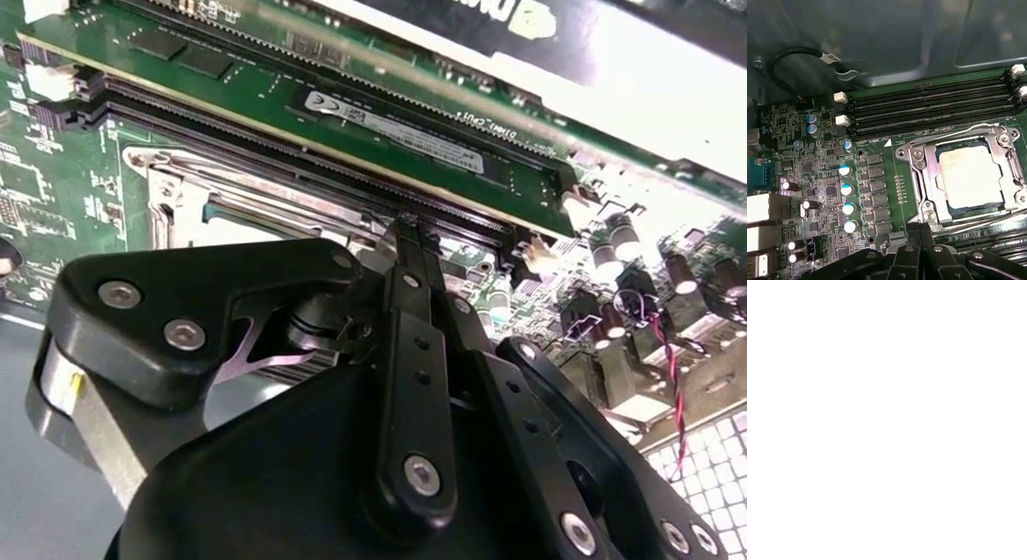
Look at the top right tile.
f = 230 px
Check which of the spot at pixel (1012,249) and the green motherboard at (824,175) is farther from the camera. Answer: the green motherboard at (824,175)
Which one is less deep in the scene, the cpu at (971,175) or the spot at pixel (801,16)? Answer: the spot at pixel (801,16)
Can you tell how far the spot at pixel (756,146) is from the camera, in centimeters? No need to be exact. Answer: 18 centimeters
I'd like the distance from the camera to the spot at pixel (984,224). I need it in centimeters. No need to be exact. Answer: 16 centimeters
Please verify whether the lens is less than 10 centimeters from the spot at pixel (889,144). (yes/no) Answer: no
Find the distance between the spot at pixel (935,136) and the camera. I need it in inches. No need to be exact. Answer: 7 inches
